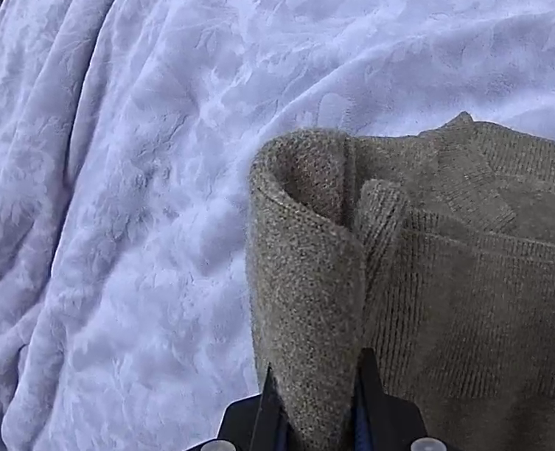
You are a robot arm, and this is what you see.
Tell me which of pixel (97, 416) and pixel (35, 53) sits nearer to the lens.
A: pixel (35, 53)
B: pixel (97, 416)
B
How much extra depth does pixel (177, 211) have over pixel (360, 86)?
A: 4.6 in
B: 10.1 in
A
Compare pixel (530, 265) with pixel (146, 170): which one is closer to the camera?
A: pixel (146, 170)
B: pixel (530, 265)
B
